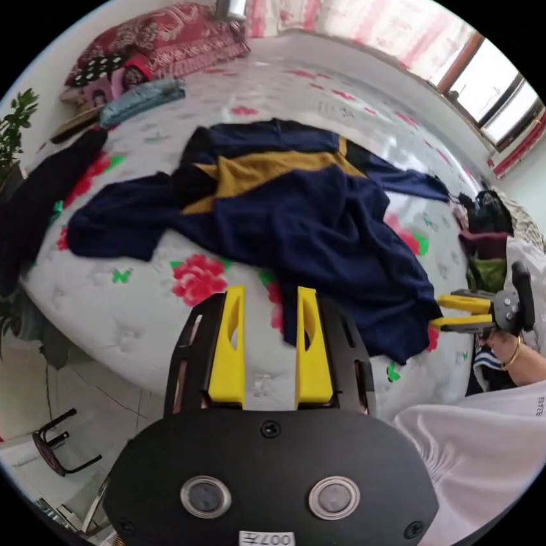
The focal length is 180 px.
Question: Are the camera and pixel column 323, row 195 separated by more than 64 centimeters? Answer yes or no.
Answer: No.

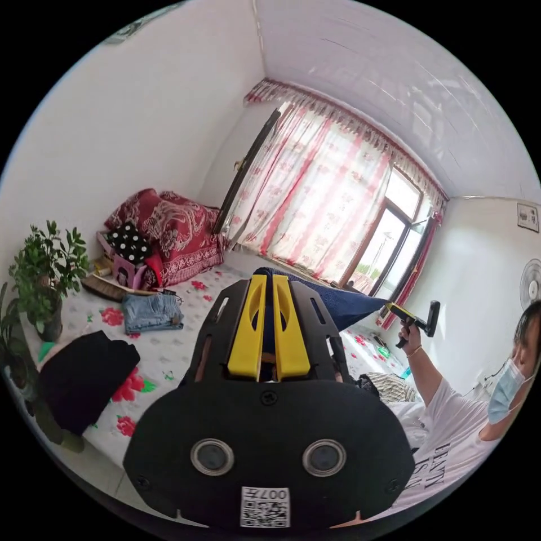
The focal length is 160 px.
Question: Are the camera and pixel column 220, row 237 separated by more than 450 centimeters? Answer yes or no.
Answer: No.

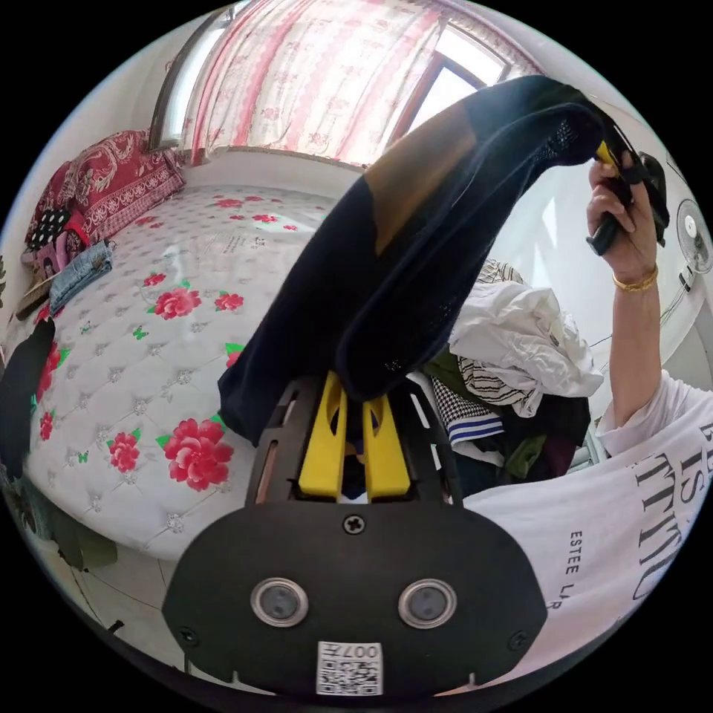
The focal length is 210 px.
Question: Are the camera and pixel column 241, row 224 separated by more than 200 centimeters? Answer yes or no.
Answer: No.

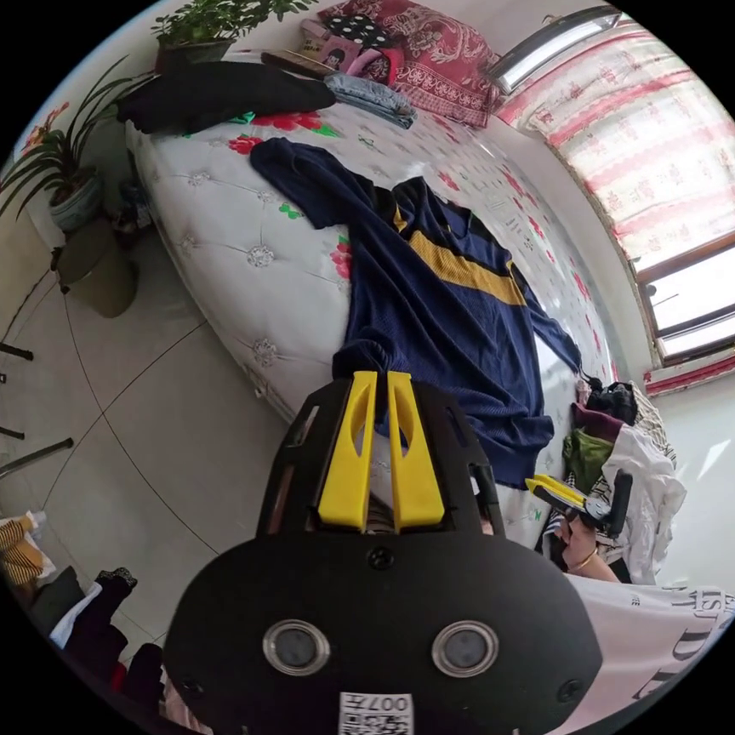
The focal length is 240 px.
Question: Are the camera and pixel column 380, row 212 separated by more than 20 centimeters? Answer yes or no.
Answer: Yes.

